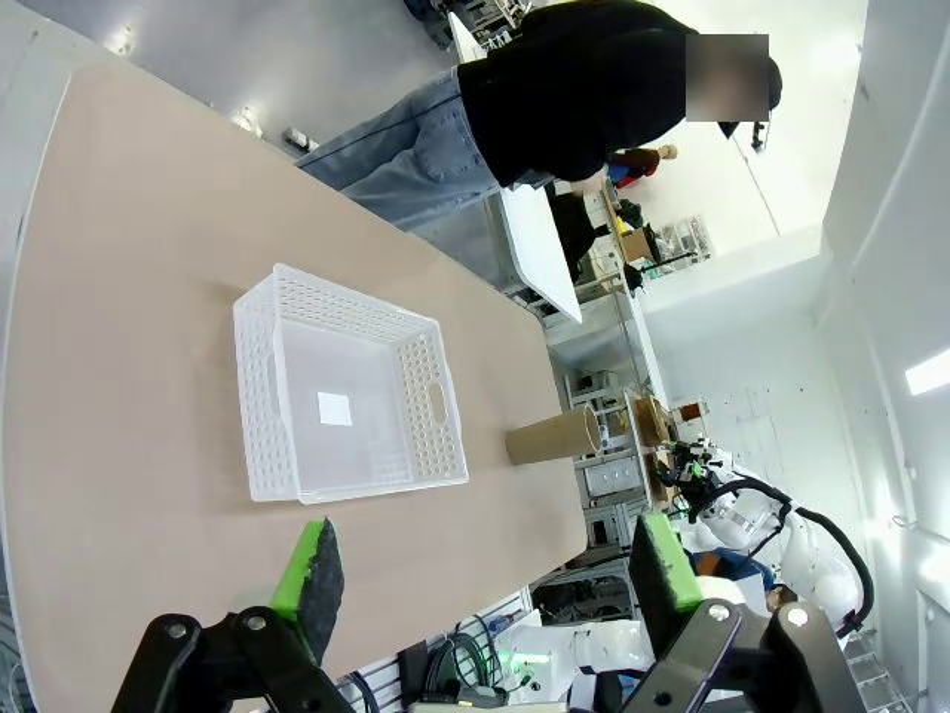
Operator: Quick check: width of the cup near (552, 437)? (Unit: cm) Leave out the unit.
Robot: 7.3
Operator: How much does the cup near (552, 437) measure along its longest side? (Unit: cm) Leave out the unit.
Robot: 17.1
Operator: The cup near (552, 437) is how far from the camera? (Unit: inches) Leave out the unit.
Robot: 36.9
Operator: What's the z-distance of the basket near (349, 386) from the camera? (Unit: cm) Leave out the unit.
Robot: 61.7
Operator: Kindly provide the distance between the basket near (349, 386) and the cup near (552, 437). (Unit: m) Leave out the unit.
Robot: 0.441
